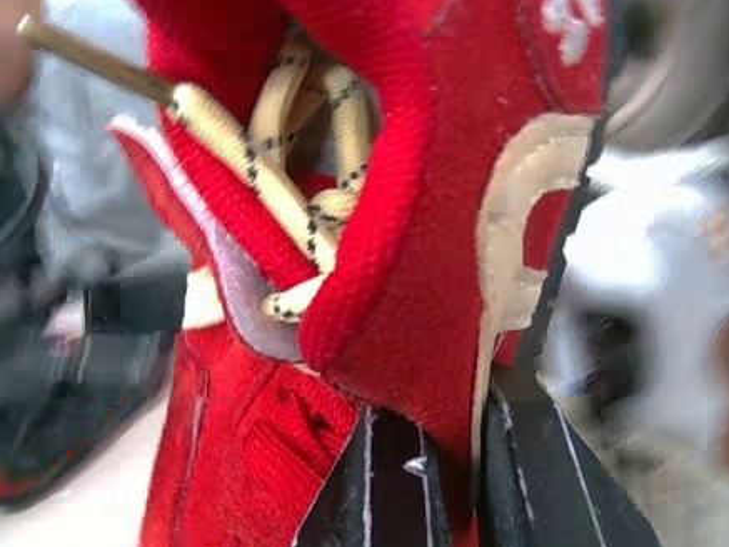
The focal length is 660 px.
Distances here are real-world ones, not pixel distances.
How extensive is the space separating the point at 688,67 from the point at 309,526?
0.185 meters

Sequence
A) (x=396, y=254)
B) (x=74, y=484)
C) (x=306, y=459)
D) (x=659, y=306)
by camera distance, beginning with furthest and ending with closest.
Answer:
(x=74, y=484), (x=659, y=306), (x=306, y=459), (x=396, y=254)

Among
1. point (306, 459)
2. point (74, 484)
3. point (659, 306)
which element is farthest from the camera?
point (74, 484)

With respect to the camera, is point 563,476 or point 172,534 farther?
point 172,534

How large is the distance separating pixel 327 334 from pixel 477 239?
18 mm

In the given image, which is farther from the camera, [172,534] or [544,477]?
[172,534]

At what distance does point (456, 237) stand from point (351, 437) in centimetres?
2.3

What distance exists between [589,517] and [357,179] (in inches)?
1.68

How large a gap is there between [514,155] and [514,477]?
0.108 ft

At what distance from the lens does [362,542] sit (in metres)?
0.059

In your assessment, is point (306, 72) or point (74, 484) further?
point (74, 484)

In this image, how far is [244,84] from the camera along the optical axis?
7.7 cm

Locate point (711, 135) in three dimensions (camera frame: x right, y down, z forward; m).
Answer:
(0.106, -0.042, 0.197)

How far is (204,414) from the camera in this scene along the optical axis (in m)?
0.114

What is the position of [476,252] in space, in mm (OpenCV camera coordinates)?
(11, -2, 65)

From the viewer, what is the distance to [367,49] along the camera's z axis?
0.194ft

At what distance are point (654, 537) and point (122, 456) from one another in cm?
42.5

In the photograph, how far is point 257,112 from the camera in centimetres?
7.7

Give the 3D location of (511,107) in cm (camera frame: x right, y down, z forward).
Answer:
(1.5, -1.7, 6.7)

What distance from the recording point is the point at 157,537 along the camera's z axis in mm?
128

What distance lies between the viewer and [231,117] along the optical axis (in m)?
0.076

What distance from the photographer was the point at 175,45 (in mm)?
76

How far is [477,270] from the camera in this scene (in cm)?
6.6
